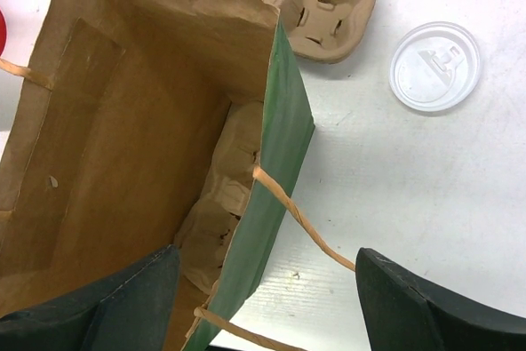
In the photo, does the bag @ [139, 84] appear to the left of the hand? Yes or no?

yes

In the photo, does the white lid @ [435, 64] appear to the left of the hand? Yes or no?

no

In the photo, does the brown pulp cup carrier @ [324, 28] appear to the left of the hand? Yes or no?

no

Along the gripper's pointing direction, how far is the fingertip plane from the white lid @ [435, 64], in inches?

11.2

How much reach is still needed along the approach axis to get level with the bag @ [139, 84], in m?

0.146

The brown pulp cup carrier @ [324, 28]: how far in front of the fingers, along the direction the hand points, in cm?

32.7

